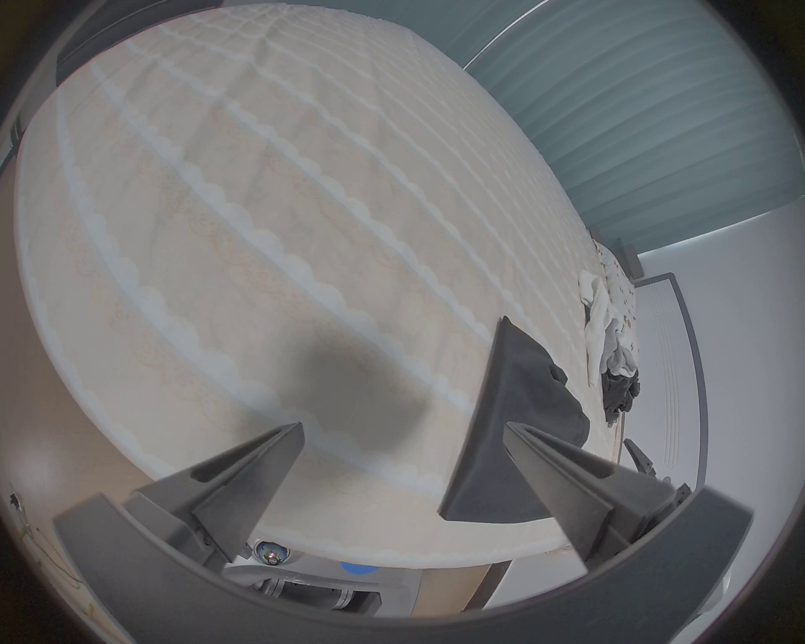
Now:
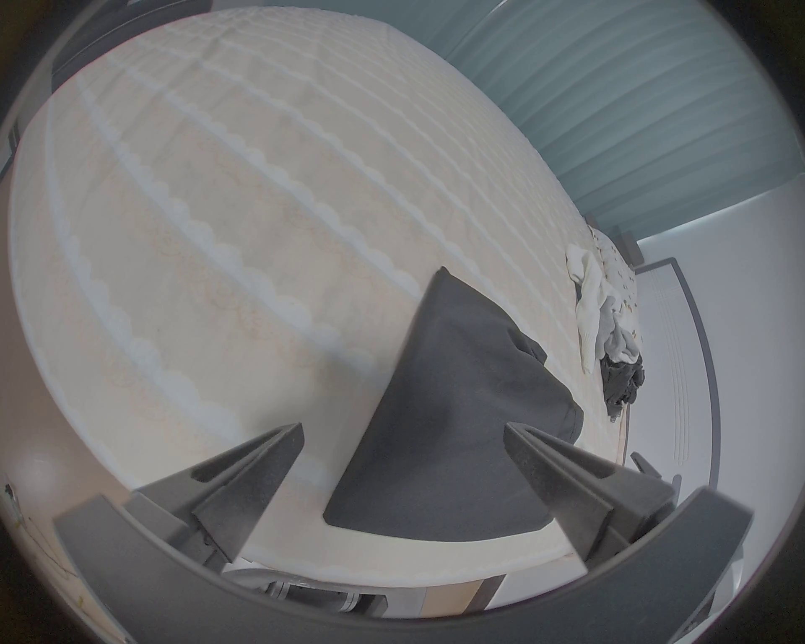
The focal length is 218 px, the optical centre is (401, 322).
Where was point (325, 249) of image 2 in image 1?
[433, 310]
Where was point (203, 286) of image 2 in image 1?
[347, 353]
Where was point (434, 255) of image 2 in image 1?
[497, 304]
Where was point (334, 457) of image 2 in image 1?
[446, 472]
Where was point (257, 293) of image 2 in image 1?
[393, 356]
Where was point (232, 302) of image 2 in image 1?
[375, 366]
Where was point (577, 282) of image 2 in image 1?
[587, 305]
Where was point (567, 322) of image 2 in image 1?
[578, 344]
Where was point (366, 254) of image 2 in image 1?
[458, 312]
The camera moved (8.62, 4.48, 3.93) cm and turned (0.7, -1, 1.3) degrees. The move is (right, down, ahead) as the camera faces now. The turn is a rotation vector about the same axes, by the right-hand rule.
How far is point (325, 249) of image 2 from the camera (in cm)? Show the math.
Same point in image 1: (433, 310)
Lens distortion: small
Without the rotation = (433, 310) rotated by (-0.7, 1, -1.3) degrees = (437, 312)
Disparity in x = 437 - 325 = 112 px
Pixels from centre = 437 - 401 = 36 px
Depth = (focal length * move right - pixels from centre * move ahead) / disparity = (218 * 8.62 - 36 * 3.93) / 112 = (1879.16 - 141.48) / 112 = 1737.68 / 112 = 15.5 cm
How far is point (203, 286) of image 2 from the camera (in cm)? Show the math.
Same point in image 1: (347, 353)
Lens distortion: too large to triangulate
Depth ~ 10.2 cm
